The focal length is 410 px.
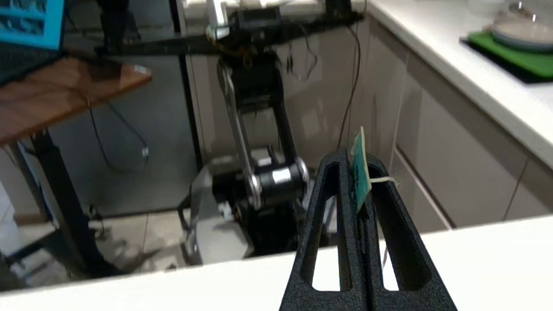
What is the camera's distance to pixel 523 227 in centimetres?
50.0

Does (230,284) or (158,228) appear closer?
(230,284)

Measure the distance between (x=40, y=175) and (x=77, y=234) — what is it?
0.756 ft

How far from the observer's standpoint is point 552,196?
2.267 feet

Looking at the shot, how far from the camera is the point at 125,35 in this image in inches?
43.33

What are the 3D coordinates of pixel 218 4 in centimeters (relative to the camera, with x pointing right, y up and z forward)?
(-15.5, 41.8, 120.2)

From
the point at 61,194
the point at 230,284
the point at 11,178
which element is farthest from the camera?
the point at 11,178

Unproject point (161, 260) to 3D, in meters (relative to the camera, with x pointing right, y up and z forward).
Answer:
(-0.437, -0.406, 1.618)

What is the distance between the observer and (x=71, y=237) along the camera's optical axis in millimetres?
1322

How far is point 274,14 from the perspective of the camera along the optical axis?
109.5 centimetres

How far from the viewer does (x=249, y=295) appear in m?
0.433

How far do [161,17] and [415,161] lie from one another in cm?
95.0

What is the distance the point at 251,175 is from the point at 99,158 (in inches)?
30.46

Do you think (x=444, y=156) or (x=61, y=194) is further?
(x=61, y=194)

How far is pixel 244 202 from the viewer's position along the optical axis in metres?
1.488

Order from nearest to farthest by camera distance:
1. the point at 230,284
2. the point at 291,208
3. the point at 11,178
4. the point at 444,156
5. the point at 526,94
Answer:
the point at 230,284, the point at 526,94, the point at 444,156, the point at 291,208, the point at 11,178

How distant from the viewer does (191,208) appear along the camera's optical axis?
1.486 meters

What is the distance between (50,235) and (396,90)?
4.332 feet

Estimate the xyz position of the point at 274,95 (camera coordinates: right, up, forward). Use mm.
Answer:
(-1, 181, 1303)

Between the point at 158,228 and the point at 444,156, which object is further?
the point at 158,228

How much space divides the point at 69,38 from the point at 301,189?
2.642 feet

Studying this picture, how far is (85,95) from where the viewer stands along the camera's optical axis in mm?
959

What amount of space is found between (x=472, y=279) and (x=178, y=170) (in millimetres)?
1501
